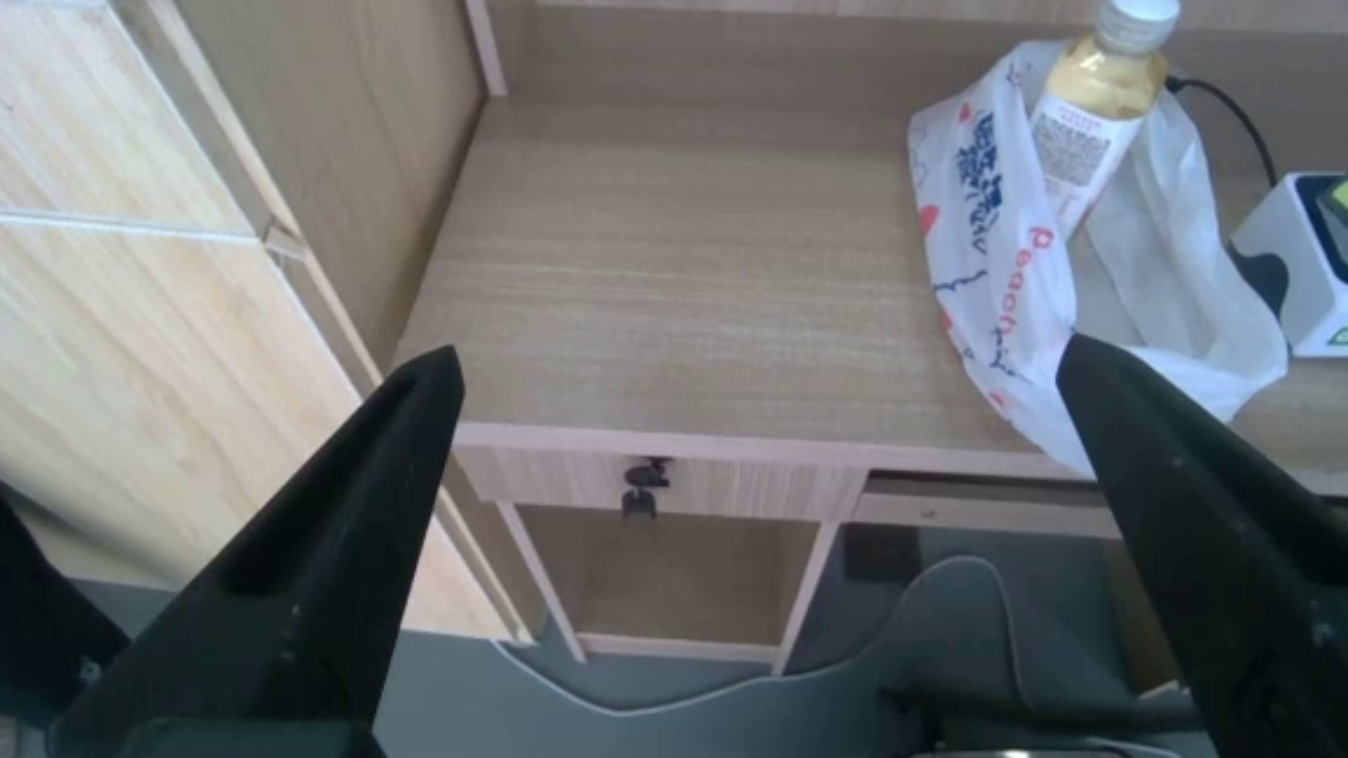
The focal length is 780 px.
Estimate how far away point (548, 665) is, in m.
1.065
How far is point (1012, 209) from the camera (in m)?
0.439
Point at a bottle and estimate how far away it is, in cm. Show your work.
Position in the image: (1103, 83)
Opposite edges: (1049, 75), (1140, 128)
Span in the image = sqrt((1140 - 1049)^2 + (128 - 75)^2) = 105 px
True span ≈ 6.0 cm
Distance = focal length * true span / span in the image = 780 * 6.0 / 105 = 44.6 cm
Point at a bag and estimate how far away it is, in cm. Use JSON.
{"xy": [1140, 288], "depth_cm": 51.6}
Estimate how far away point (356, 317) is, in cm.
49.6
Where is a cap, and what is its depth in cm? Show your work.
Position in the image: (1140, 10)
Opposite edges: (1107, 3), (1168, 33)
Span in the image = sqrt((1168 - 1107)^2 + (33 - 3)^2) = 68 px
True span ≈ 3.6 cm
Distance = focal length * true span / span in the image = 780 * 3.6 / 68 = 41.3 cm
